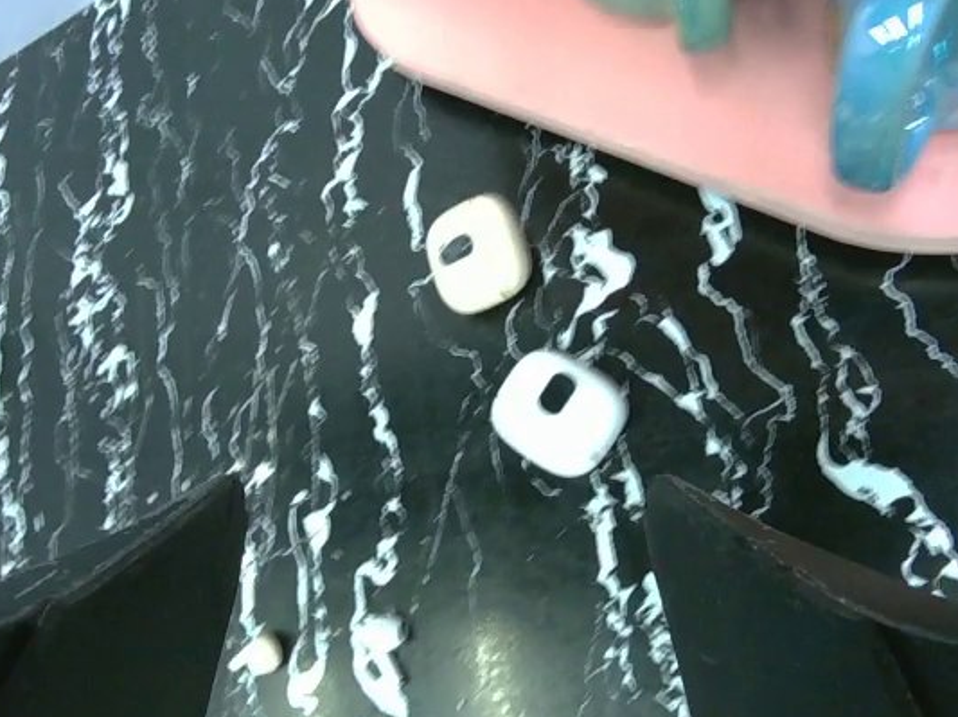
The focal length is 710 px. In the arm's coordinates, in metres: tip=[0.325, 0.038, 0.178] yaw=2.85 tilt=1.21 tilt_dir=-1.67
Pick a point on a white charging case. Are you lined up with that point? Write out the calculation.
White charging case: at (558, 410)
Where the gripper would land if it went straight down: (623, 545)
Offset right in the image ≈ -0.017 m
Offset up in the image ≈ 0.053 m
Image right, in the arm's axes = (cos(yaw), sin(yaw)) = (cos(2.85), sin(2.85)) = (-0.958, 0.287)
Image up, in the arm's axes = (-sin(yaw), cos(yaw)) = (-0.287, -0.958)
Move = offset right × image right + offset up × image up = -0.017 × (-0.958, 0.287) + 0.053 × (-0.287, -0.958) = (0.001, -0.056) m
Goal = tip + move = (0.325, 0.038) + (0.001, -0.056) = (0.326, -0.018) m
Distance to move = √(0.001² + (-0.056)²) = 0.056 m
Lined up (within 0.02 m)? 0.056 ≥ 0.02, so no
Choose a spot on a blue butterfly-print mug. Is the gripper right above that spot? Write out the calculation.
Blue butterfly-print mug: at (926, 24)
Where the gripper would land if it went straight down: (623, 545)
Offset right in the image ≈ 0.110 m
Offset up in the image ≈ 0.104 m
Image right, in the arm's axes = (cos(yaw), sin(yaw)) = (cos(2.85), sin(2.85)) = (-0.958, 0.287)
Image up, in the arm's axes = (-sin(yaw), cos(yaw)) = (-0.287, -0.958)
Move = offset right × image right + offset up × image up = 0.110 × (-0.958, 0.287) + 0.104 × (-0.287, -0.958) = (-0.135, -0.068) m
Goal = tip + move = (0.325, 0.038) + (-0.135, -0.068) = (0.190, -0.030) m
Distance to move = √((-0.135)² + (-0.068)²) = 0.151 m
Lined up (within 0.02 m)? 0.151 ≥ 0.02, so no
